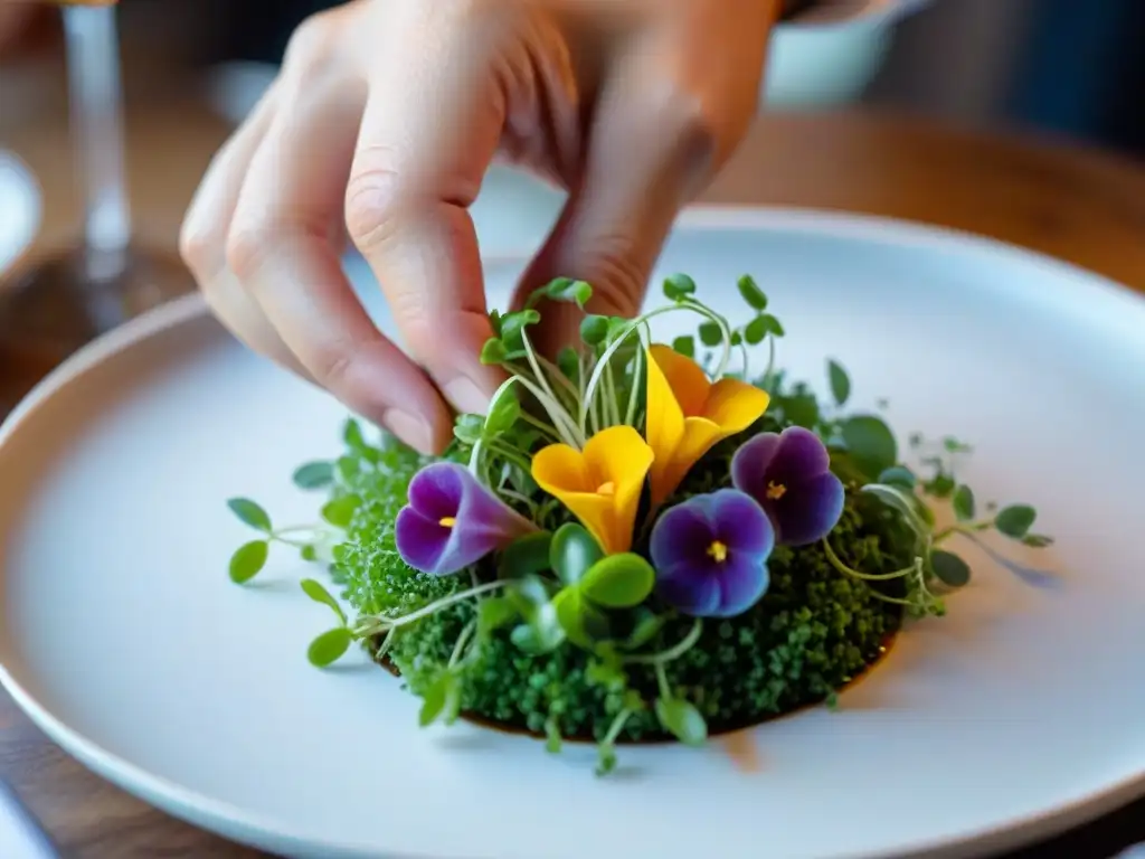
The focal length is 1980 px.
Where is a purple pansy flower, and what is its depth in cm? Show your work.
Position in the image: (452, 521)
Endpoints: (394, 524), (531, 522)
Size in pixels = √((531 - 394)² + (524 - 522)²) = 137 px
Actual size ≈ 2.4 cm
Distance = focal length × actual size / size in pixels = 1980 × 2.4 / 137 = 34.7 cm
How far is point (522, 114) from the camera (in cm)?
40.2
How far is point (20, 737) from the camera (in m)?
0.35
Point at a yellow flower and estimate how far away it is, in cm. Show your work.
Position in the image: (690, 415)
Endpoints: (652, 502), (707, 376)
Size in pixels = √((707 - 652)² + (502 - 376)²) = 137 px
Actual size ≈ 2.4 cm
Distance = focal length × actual size / size in pixels = 1980 × 2.4 / 137 = 34.7 cm
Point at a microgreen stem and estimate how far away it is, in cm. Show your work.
Position in the image: (433, 607)
Endpoints: (362, 633), (511, 581)
Size in pixels = √((511 - 362)² + (633 - 581)²) = 158 px
Actual size ≈ 2.7 cm
Distance = focal length × actual size / size in pixels = 1980 × 2.7 / 158 = 33.8 cm
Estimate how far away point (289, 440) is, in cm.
43.4
